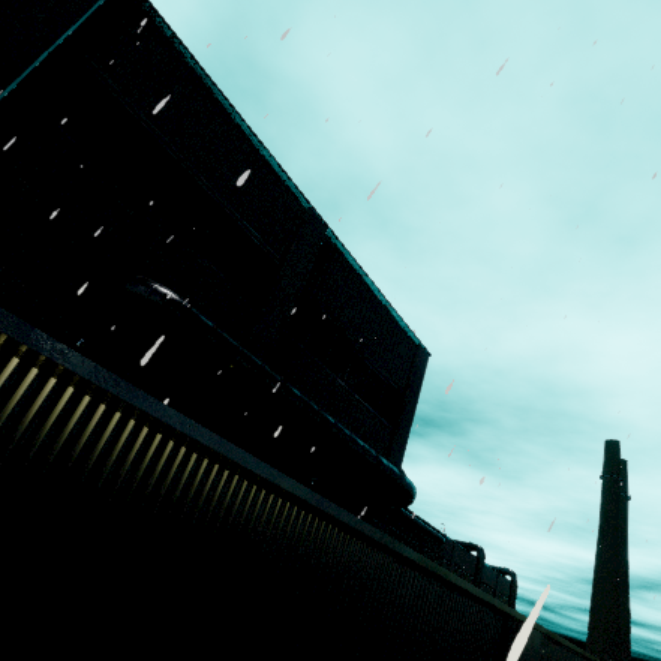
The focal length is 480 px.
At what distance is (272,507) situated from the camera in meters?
3.08

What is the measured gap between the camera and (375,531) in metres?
3.46

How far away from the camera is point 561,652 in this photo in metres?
7.64

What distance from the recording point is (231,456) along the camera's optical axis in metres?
2.54

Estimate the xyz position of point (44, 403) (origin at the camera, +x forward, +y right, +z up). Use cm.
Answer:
(215, -123, -32)

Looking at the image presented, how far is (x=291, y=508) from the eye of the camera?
10.5 feet

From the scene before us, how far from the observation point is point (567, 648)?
7441 millimetres

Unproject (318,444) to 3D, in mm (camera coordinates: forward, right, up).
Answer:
(14149, -311, -3401)

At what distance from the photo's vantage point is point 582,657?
8.34 meters

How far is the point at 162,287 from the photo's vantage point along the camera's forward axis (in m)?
10.6

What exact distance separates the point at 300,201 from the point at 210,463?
44.9 ft

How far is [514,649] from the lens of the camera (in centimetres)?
125

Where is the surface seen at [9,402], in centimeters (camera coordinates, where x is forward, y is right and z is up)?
(206, -131, -30)
